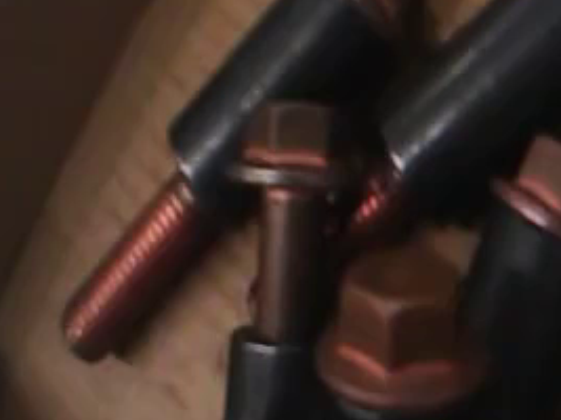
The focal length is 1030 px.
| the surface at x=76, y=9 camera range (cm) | 18.7 |
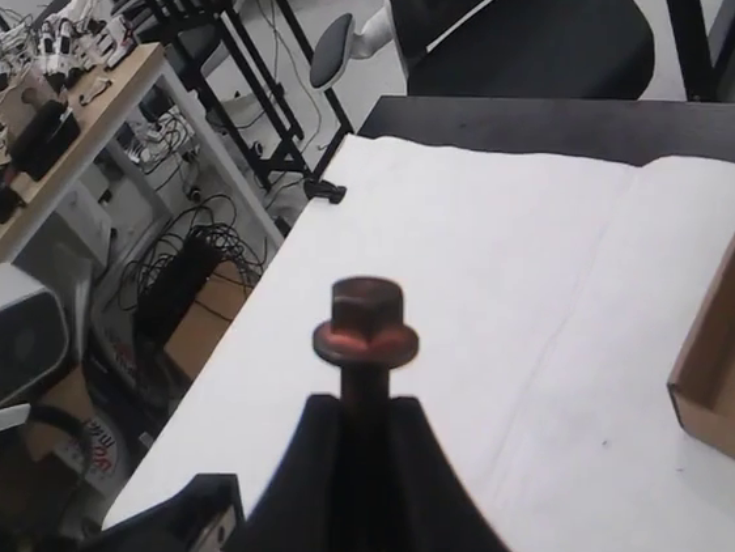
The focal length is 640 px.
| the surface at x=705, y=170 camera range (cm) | 46.8 |
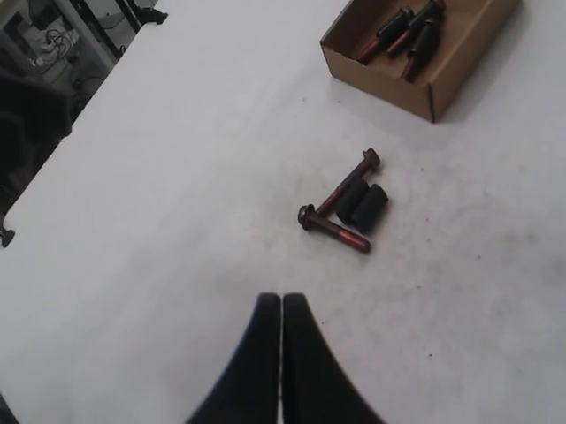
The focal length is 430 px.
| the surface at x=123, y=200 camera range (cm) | 44.5 |
